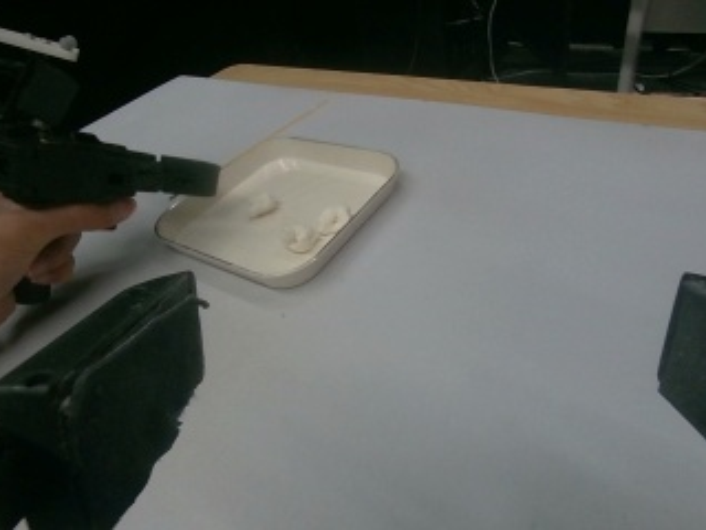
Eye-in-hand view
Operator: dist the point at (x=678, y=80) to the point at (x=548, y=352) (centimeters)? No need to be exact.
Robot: 185 centimeters
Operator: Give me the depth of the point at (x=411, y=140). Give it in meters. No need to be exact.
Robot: 0.42 meters
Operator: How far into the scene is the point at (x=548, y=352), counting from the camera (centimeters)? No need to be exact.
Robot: 23 centimeters
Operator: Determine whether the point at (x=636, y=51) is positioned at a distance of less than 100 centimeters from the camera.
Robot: nope
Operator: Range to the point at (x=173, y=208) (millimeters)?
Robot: 380 millimeters
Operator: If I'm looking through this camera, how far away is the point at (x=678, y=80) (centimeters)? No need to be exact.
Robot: 160 centimeters
